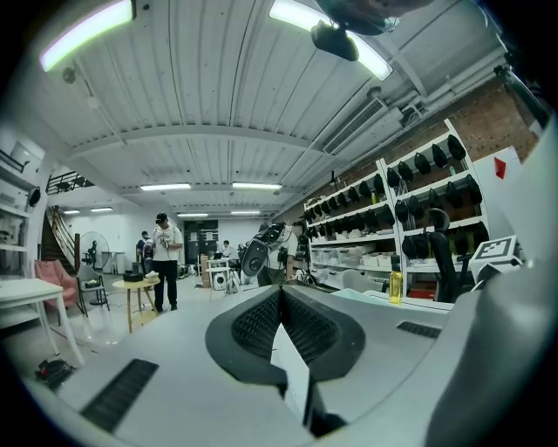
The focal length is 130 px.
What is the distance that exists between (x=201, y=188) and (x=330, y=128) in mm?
3647

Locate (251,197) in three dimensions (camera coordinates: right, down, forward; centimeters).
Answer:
(-96.0, -91.1, 479.4)

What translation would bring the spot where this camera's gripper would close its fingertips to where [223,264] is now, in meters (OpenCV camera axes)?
(-1.717, 1.280, 3.816)

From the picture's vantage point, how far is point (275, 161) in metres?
3.010

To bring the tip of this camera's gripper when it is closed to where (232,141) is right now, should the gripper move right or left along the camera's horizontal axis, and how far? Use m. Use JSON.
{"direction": "left", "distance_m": 0.864}

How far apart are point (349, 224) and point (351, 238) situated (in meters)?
0.253

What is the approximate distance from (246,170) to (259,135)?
1.406 meters

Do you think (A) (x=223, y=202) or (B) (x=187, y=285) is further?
(A) (x=223, y=202)

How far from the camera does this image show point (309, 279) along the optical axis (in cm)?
271.0

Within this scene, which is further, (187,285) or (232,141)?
(187,285)

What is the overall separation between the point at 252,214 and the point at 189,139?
368.3cm

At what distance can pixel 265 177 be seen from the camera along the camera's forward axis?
12.346ft

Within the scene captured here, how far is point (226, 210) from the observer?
4.859 m

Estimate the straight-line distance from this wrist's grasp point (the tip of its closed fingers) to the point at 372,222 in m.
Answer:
2.041

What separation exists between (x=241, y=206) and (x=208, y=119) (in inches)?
141.52

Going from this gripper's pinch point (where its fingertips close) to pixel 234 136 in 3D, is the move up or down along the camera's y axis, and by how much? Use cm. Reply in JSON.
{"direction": "up", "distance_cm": 143.8}

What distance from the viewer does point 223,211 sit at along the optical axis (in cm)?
486.8

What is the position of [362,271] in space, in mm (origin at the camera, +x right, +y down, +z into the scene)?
(1493, 876, 2009)

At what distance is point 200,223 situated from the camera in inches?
188.23

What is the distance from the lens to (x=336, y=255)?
229.7cm

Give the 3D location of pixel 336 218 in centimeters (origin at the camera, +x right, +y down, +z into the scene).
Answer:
(112.0, -6.7, 235.4)

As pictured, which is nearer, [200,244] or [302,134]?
[302,134]

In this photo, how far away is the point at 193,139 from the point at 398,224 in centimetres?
346.7

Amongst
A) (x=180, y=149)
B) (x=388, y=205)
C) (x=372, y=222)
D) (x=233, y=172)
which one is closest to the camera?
(x=388, y=205)

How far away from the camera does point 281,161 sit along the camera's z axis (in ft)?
9.955

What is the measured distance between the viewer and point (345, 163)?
9.091 ft

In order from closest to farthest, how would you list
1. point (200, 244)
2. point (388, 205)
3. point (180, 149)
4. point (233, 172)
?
point (388, 205), point (180, 149), point (233, 172), point (200, 244)
